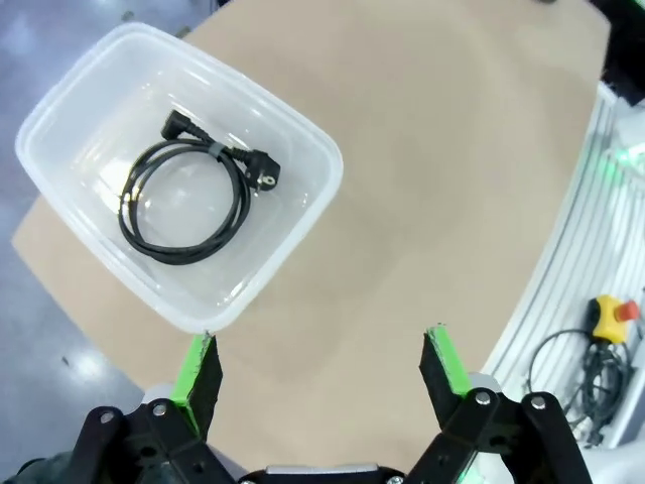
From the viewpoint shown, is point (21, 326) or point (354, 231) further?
point (21, 326)

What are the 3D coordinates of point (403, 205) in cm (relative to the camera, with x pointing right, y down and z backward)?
(9.8, -5.2, -43.0)

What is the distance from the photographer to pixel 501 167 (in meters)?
0.46

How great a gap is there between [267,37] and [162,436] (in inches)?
20.67

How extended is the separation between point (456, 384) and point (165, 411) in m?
0.09

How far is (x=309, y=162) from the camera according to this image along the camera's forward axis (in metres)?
0.35

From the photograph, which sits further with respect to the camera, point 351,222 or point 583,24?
point 583,24

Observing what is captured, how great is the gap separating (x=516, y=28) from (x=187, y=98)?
587mm

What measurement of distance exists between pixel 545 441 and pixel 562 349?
63.9 cm

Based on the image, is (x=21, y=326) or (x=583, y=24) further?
(x=21, y=326)

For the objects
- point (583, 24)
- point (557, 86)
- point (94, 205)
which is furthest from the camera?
point (583, 24)

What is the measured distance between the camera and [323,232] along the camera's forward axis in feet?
1.36

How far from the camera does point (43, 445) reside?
1.06 metres

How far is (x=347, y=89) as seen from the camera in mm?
458

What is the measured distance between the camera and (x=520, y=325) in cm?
56.5

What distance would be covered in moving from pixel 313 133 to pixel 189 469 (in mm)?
287

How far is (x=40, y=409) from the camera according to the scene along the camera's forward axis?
3.579ft

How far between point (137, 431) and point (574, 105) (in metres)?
0.72

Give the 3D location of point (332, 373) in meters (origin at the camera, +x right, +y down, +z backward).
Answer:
(0.011, 0.137, -0.384)

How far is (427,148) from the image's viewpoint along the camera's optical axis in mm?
449

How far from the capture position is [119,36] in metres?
0.33

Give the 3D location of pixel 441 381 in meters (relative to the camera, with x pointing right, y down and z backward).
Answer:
(0.040, 0.044, -0.112)

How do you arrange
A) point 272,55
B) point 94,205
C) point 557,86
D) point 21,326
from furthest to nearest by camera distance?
point 21,326
point 557,86
point 272,55
point 94,205
